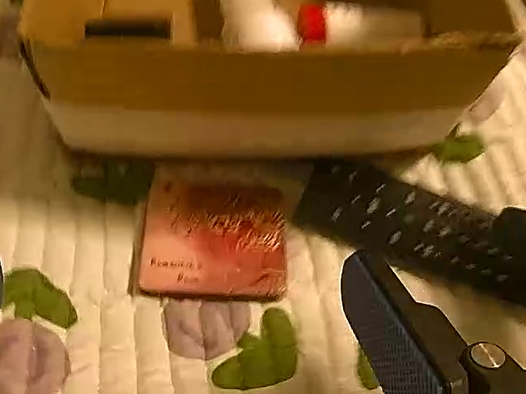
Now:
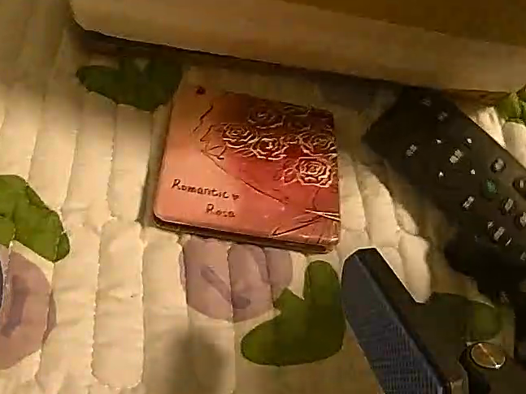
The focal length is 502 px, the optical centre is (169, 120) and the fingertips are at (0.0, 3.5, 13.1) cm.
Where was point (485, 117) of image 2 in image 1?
[419, 165]
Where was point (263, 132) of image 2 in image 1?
[220, 213]
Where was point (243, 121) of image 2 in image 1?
[203, 206]
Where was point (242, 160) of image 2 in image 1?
[205, 236]
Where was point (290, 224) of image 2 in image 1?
[245, 282]
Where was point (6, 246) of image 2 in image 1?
[30, 319]
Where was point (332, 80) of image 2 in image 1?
[275, 163]
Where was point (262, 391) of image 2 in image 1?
out of view
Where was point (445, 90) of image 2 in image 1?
[374, 152]
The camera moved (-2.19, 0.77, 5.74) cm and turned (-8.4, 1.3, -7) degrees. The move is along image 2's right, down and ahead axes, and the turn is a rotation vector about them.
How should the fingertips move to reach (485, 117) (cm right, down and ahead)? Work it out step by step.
In image 1: (419, 165)
Lens distortion: too large to triangulate
Depth: about 21.6 cm
Right of the camera: about 15.9 cm
Down from the camera: about -0.1 cm
Offset = (right, down, depth) - fingertips = (15.9, -0.1, 21.6) - (0.0, 3.5, 13.1) = (15.9, -3.6, 8.5) cm
If I closed now, would that point be between the fingertips? no
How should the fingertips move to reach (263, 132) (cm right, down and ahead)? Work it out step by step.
In image 1: (220, 213)
Lens distortion: small
With the camera's turn undone = (220, 213) rotated by (8.4, -1.3, 7) degrees = (201, 143)
Parallax in x = 201 - 263 = -62 px
Pixels from centre = 201 - 169 = 32 px
Depth = (focal length * move right - pixels from centre * move ahead) / parallax = (502 * (-2.19) - 32 * 5.74) / (-62) = (-1099.38 - 183.68) / (-62) = -1283.06 / (-62) = 20.7 cm
Right of the camera = (x - centre x) * depth / focal length = (263 - 169) * 20.7 / 502 = 3.9 cm
Down from the camera = (y - centre y) * depth / focal length = (132 - 120) * 20.7 / 502 = 0.5 cm
Offset = (right, down, depth) - fingertips = (3.9, 0.5, 20.7) - (0.0, 3.5, 13.1) = (3.9, -3.0, 7.6) cm
If I closed now, would that point be between the fingertips? no
